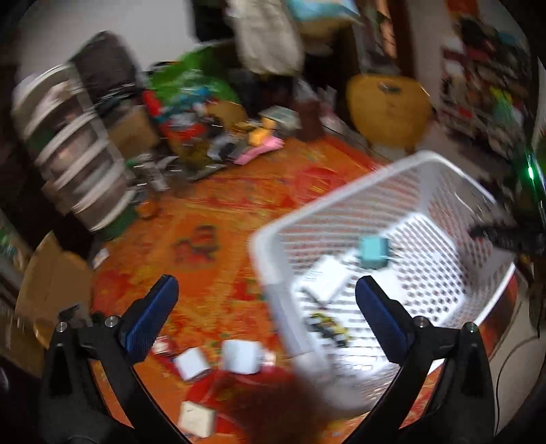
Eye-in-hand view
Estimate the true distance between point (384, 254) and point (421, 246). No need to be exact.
9 cm
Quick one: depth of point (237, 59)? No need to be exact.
104 cm
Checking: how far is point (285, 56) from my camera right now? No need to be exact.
64 cm
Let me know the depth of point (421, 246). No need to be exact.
27 cm
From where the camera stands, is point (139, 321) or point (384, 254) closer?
point (139, 321)
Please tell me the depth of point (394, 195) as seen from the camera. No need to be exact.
27 cm
